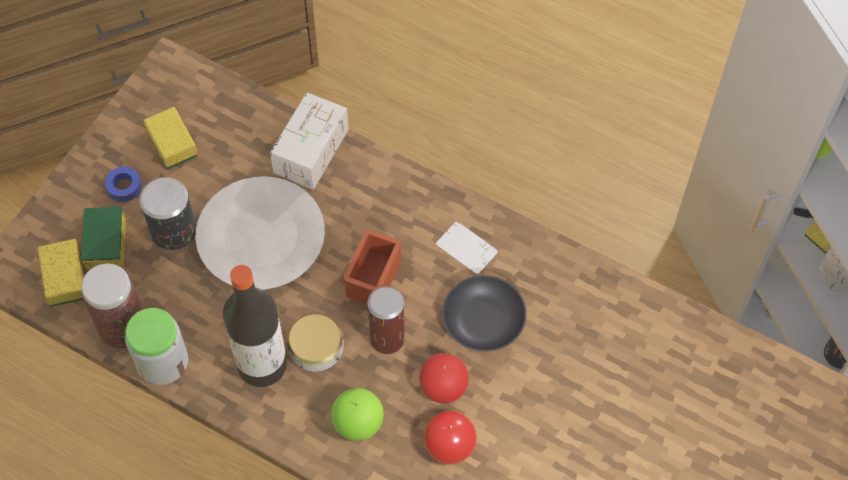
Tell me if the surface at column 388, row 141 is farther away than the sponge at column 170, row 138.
yes

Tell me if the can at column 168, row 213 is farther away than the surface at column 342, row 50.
no

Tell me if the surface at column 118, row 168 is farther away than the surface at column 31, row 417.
no

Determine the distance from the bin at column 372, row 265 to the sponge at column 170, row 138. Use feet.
1.3 ft

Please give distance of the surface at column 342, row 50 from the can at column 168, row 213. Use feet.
4.7 ft

